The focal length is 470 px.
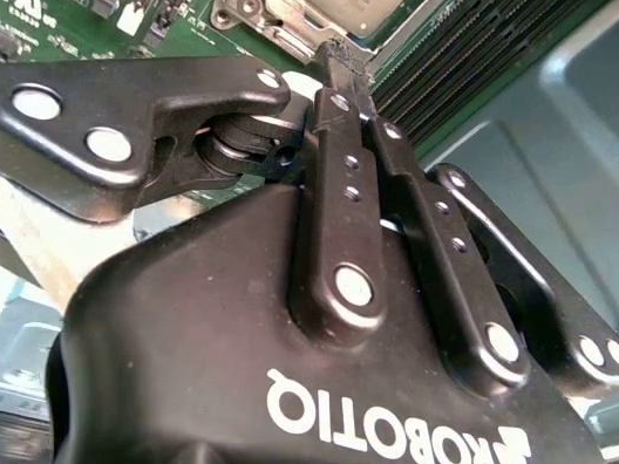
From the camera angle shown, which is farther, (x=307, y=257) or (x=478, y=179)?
(x=478, y=179)

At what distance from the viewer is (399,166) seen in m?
0.101

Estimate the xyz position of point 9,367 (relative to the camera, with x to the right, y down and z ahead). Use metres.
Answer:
(-0.142, 0.064, 0.214)

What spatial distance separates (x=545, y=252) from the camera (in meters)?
0.168

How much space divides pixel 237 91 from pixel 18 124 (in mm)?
44

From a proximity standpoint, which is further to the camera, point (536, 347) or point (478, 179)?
point (478, 179)

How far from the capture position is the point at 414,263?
8.4 centimetres

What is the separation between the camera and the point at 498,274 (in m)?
0.101

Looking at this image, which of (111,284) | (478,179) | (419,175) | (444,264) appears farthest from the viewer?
(478,179)

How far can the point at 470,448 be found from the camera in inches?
2.43

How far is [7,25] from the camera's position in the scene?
0.177 metres

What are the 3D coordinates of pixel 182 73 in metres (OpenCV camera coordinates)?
(-0.025, -0.031, 0.089)

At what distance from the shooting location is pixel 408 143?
0.115 metres

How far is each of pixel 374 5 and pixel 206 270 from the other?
149mm

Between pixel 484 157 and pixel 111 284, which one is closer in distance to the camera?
pixel 111 284

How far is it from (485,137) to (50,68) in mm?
187

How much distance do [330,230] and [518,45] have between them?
0.171 m

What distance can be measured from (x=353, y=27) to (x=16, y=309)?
174mm

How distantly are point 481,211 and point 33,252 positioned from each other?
0.088 meters

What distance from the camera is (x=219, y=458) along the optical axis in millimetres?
46

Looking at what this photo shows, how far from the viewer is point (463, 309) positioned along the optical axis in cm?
7.0

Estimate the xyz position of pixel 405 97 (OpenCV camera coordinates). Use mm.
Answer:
(43, -61, 211)

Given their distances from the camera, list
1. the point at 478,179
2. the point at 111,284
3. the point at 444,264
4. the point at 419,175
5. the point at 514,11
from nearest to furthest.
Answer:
the point at 111,284, the point at 444,264, the point at 419,175, the point at 514,11, the point at 478,179
